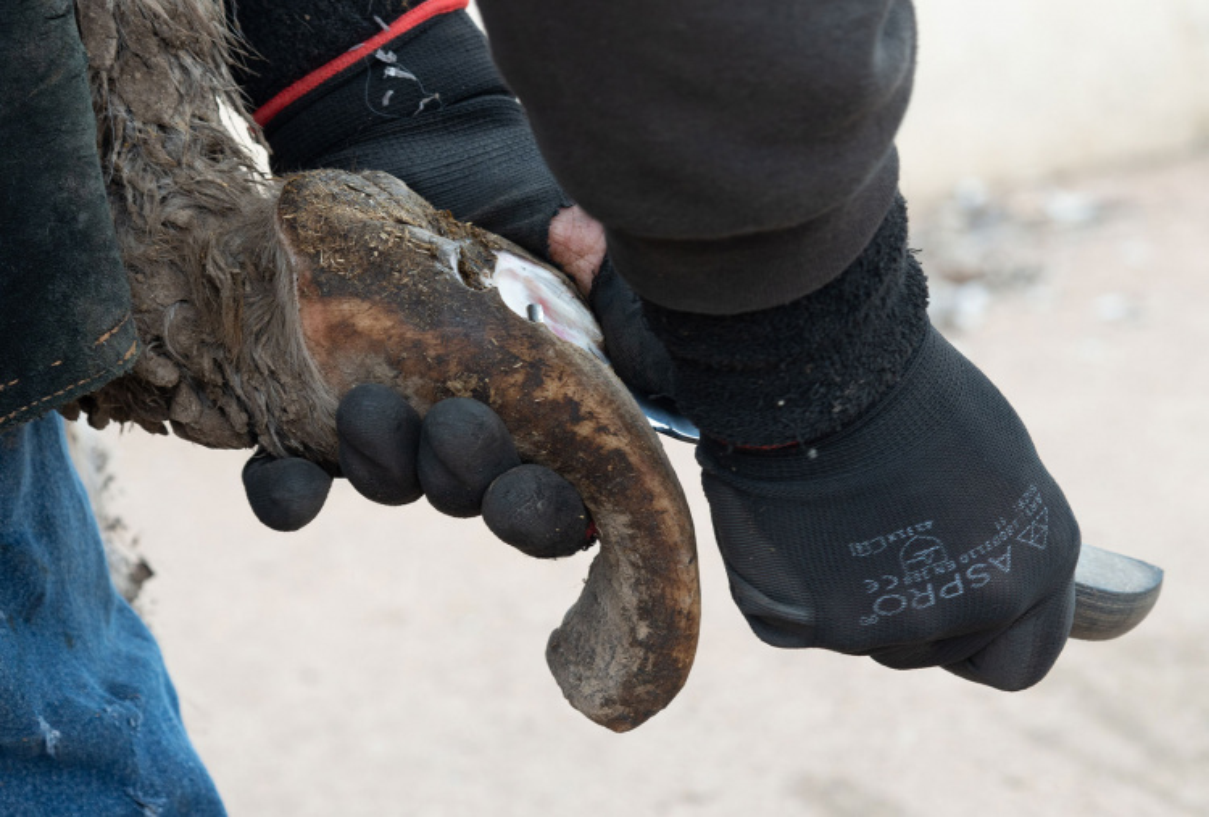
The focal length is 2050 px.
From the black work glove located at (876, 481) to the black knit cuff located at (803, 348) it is 0.063 m.
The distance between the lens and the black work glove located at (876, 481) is 0.651 m.
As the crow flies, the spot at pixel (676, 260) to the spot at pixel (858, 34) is 0.089 m.
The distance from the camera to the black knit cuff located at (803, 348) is 0.611 m.
